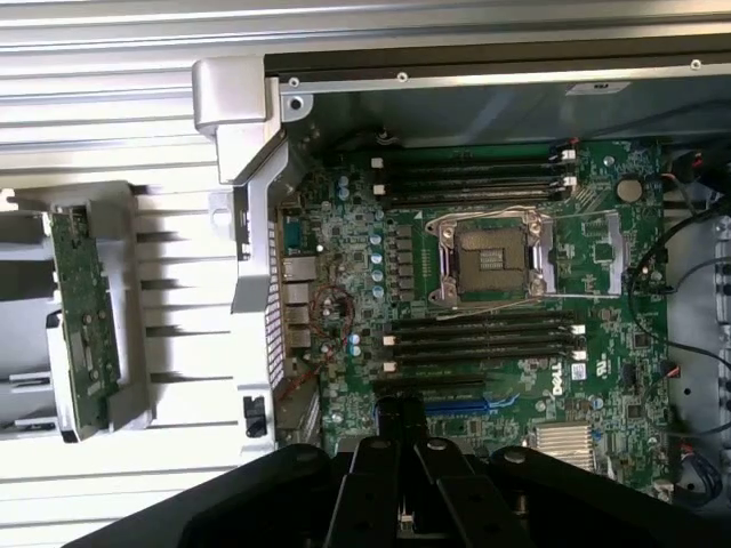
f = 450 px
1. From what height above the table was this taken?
It's 368 mm up.
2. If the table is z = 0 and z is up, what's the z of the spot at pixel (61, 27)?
Its height is 0 mm.
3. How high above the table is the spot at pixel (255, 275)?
It's 147 mm up.
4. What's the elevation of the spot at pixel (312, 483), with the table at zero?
Its height is 273 mm.
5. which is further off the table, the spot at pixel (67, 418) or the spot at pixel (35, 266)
The spot at pixel (67, 418) is higher.
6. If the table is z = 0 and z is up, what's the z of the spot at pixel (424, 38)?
Its height is 0 mm.
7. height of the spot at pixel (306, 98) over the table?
Its height is 158 mm.
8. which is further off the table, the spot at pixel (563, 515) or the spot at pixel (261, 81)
It's the spot at pixel (563, 515).
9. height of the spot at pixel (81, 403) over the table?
It's 71 mm up.
